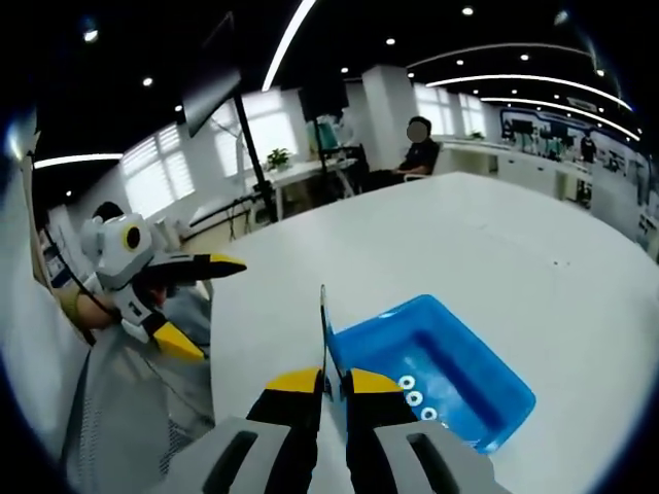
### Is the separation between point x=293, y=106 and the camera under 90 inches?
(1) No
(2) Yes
(1) No

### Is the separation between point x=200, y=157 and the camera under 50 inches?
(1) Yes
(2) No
(2) No

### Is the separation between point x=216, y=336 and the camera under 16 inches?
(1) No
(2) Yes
(2) Yes

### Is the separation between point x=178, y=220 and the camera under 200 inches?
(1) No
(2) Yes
(2) Yes

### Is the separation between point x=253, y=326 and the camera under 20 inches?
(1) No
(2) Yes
(2) Yes

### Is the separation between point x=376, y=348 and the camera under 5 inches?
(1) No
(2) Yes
(1) No

